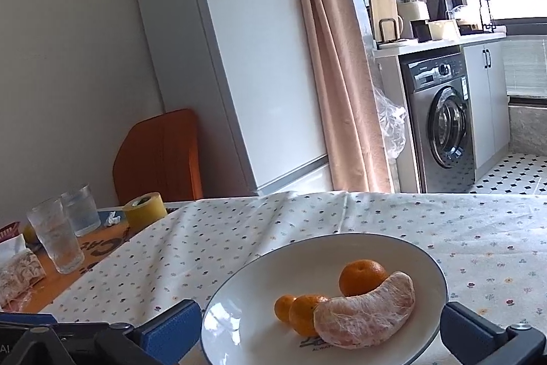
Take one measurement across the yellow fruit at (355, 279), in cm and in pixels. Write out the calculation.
Real size ~ 4.2 cm
Opposite edges: (339, 287), (382, 266)
Size in the image = sqrt((382 - 339)**2 + (287 - 266)**2) = 48 px
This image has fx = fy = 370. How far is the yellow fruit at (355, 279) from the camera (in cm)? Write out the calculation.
Depth = focal length * real size / size in the image = 370 * 4.2 / 48 = 32.4 cm
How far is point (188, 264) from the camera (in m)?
0.49
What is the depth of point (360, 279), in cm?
31.3
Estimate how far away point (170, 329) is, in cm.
10.7
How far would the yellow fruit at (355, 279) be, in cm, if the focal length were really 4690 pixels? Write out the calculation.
Depth = focal length * real size / size in the image = 4690 * 4.2 / 48 = 410.4 cm
